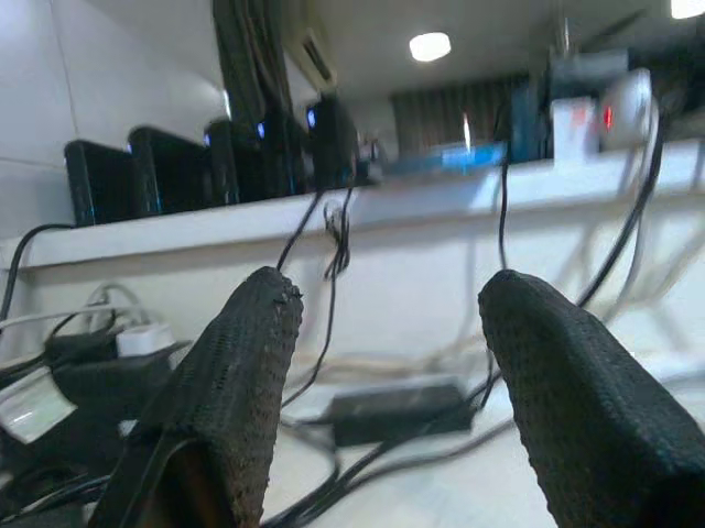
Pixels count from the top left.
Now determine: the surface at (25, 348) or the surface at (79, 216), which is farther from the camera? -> My answer is the surface at (79, 216).
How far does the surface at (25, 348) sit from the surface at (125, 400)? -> About 14.2 cm apart.
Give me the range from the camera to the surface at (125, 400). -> Approximately 39.0 cm.
